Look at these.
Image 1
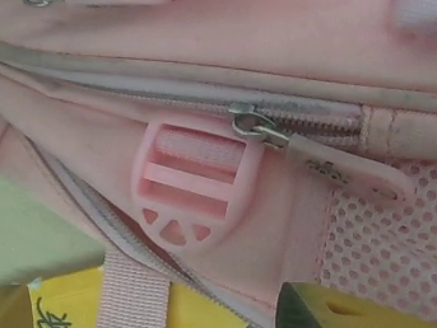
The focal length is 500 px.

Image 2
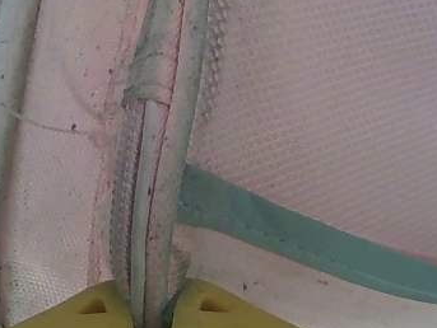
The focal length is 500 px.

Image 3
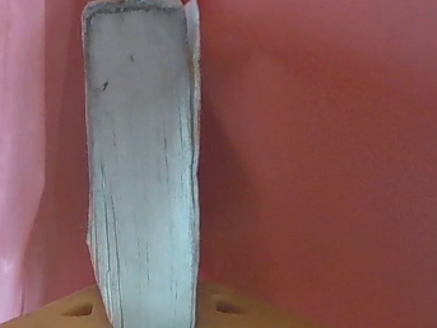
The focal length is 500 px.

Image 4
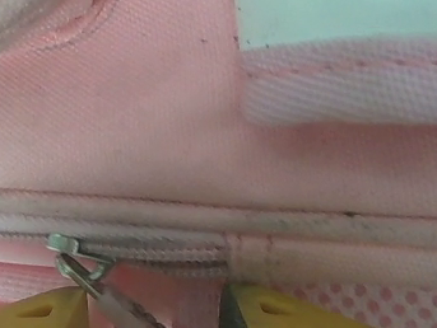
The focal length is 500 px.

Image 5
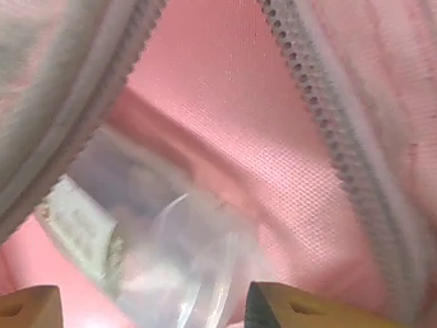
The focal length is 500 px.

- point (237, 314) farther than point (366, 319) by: 0.045 m
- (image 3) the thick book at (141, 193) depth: 0.064 m
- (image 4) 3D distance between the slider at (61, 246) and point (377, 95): 0.060 m
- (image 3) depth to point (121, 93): 0.061 m
